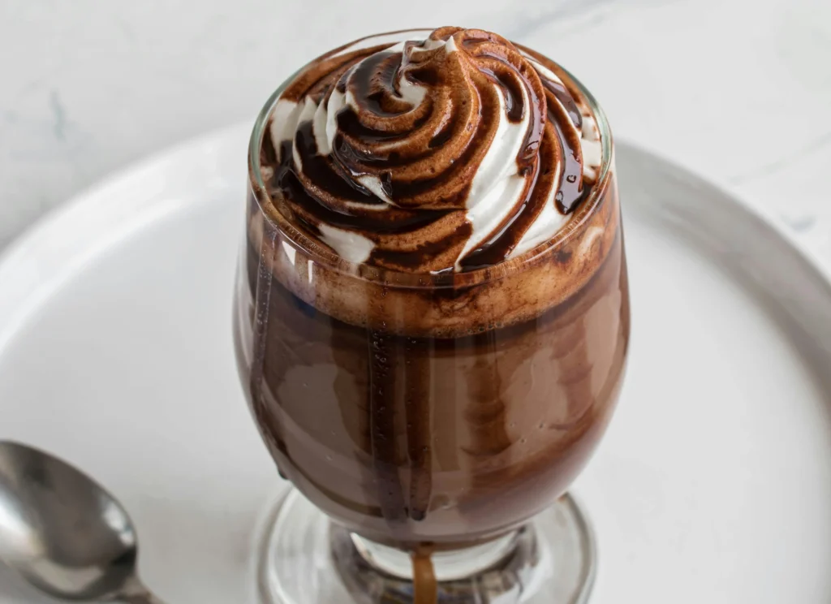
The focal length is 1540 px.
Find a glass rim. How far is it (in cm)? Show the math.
Position in the image: (443, 275)
Opposite edges: (256, 200), (595, 210)
Span in the image = √((595 − 256)² + (210 − 200)²) = 339 px
Physical span ≈ 6.6 cm
Depth = focal length × physical span ÷ span in the image = 1540 × 6.6 ÷ 339 = 30.0 cm
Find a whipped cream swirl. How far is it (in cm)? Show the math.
Position in the image: (430, 149)
Opposite edges: (261, 157), (600, 147)
Span in the image = √((600 − 261)² + (157 − 147)²) = 339 px
Physical span ≈ 6.8 cm
Depth = focal length × physical span ÷ span in the image = 1540 × 6.8 ÷ 339 = 30.9 cm
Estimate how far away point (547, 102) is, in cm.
32.2
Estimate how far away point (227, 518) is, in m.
0.414
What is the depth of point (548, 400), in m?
0.325
